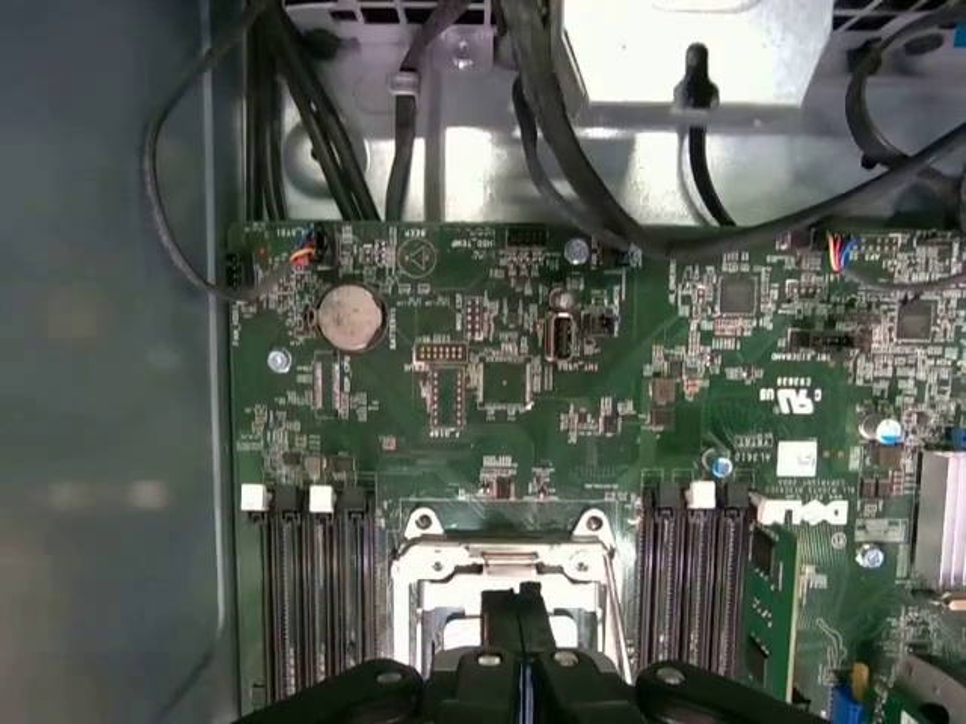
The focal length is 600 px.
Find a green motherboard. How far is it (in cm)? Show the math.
Position in the image: (507, 377)
Endpoints: (235, 463), (918, 477)
Span in the image = √((918 - 235)² + (477 - 463)²) = 683 px
True span ≈ 22.5 cm
Distance from the camera = focal length × true span / span in the image = 600 × 22.5 / 683 = 19.8 cm
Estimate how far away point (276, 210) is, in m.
0.200
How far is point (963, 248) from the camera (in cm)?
18.9
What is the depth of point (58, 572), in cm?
11.8
